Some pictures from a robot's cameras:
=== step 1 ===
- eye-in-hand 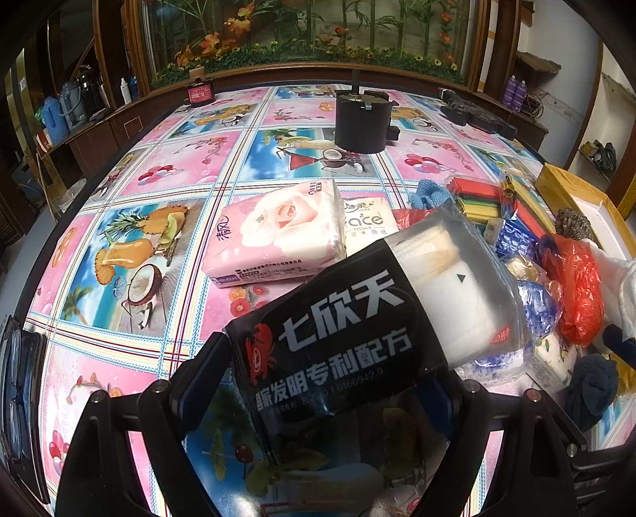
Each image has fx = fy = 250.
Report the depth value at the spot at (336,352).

roughly 7.5 centimeters

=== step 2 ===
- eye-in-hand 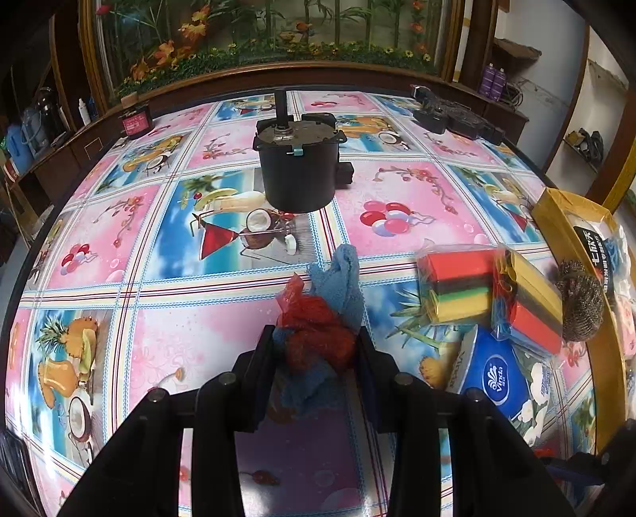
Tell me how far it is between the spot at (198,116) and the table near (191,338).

roughly 39.2 centimeters

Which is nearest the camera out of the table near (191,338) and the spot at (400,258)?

the table near (191,338)

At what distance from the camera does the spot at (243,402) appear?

roughly 7.0 centimeters

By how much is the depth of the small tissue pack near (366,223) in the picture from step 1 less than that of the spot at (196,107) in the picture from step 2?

22.5 centimeters

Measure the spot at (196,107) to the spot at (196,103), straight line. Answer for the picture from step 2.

roughly 4.3 centimeters

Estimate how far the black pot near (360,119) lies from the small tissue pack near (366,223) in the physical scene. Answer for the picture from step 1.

roughly 13.1 centimeters

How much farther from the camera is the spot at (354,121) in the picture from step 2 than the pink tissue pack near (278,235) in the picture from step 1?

18.0 centimeters

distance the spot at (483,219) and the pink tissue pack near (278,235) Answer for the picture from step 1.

roughly 15.9 centimeters

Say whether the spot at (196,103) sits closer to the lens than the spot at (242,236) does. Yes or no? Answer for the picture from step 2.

no

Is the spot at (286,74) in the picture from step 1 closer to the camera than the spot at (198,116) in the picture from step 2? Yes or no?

no

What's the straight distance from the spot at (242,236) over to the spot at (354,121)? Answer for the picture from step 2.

roughly 25.1 centimeters

